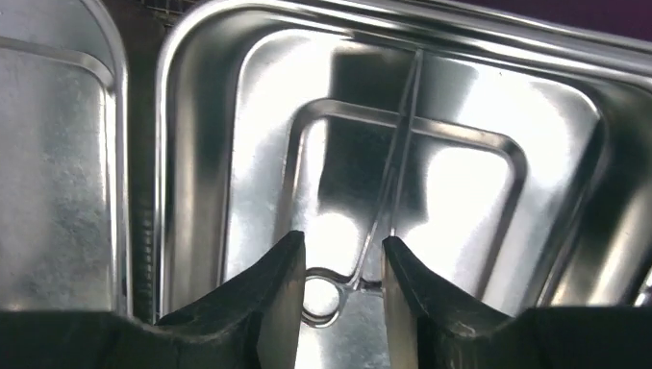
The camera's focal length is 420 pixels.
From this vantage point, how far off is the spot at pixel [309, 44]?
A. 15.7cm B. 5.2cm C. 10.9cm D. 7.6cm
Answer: A.
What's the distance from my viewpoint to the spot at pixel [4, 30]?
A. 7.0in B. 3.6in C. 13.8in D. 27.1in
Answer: A.
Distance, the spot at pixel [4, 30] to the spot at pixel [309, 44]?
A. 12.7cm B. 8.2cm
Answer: A.
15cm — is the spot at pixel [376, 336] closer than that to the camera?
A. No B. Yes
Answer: A.
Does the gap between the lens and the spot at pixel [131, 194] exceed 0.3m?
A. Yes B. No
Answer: B.
